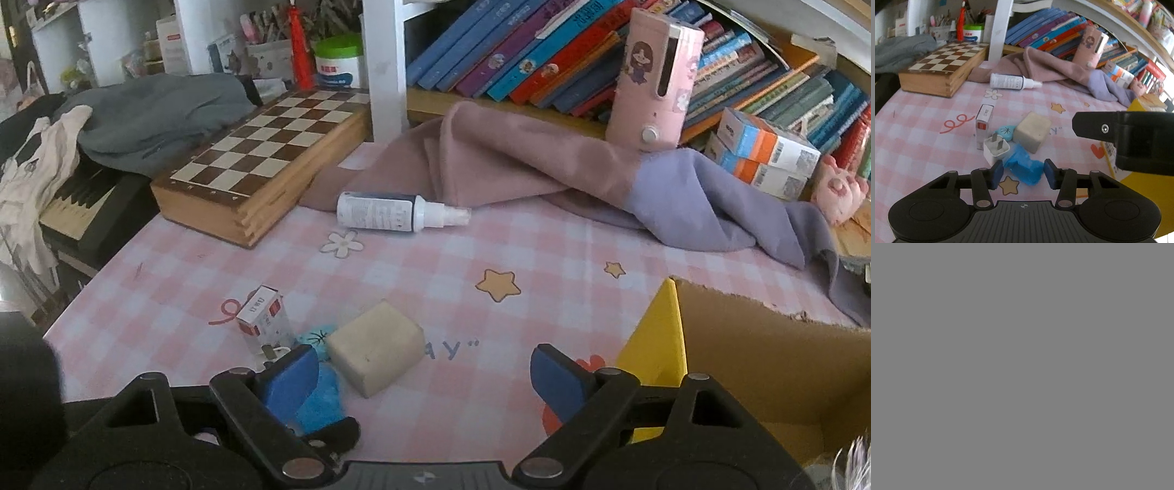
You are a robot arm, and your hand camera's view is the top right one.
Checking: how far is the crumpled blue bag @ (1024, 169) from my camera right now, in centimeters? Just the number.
16
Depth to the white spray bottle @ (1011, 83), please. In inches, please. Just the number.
11
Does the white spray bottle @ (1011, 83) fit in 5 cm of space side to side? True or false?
true
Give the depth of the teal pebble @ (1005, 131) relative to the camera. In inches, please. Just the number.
8
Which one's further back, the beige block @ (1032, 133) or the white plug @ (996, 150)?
beige block
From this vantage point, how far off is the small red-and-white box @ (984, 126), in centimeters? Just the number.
16
